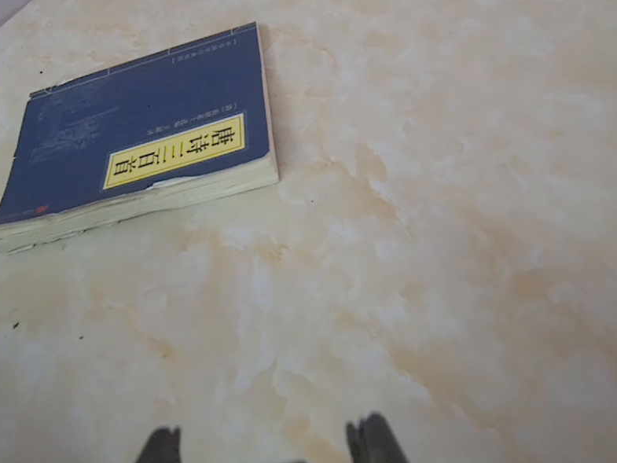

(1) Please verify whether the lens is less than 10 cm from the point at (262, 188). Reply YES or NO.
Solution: NO.
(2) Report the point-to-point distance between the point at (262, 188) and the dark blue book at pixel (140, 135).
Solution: 9.2 cm.
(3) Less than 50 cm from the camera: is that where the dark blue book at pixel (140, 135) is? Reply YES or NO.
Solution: YES.
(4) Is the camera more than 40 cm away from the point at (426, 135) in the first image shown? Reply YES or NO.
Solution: NO.
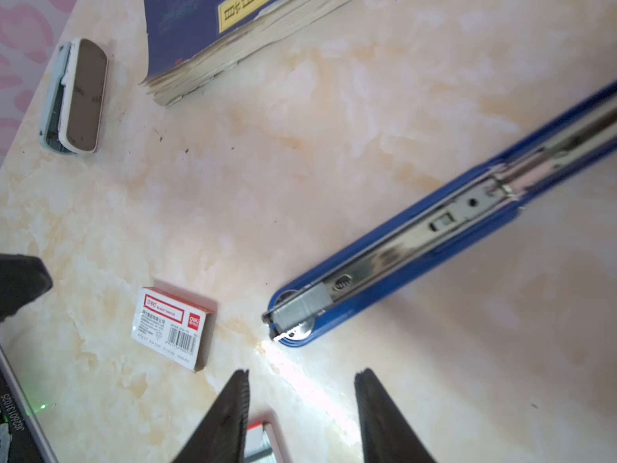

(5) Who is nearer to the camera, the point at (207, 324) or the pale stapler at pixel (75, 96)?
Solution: The point at (207, 324).
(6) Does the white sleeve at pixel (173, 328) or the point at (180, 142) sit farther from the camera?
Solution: The point at (180, 142).
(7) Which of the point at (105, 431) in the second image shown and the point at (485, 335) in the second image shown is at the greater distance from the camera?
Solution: The point at (105, 431) in the second image shown.
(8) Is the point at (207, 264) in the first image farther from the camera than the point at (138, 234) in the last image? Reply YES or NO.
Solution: YES.
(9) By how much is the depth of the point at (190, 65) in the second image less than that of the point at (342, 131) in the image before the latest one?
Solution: 11.1 cm.
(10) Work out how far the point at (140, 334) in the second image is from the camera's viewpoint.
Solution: 20.3 cm.
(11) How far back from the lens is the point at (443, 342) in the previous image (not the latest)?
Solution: 25.3 cm.
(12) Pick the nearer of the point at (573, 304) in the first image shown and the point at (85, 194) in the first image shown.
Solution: The point at (573, 304) in the first image shown.
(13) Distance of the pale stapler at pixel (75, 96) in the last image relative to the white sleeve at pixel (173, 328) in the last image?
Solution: 22.8 cm.
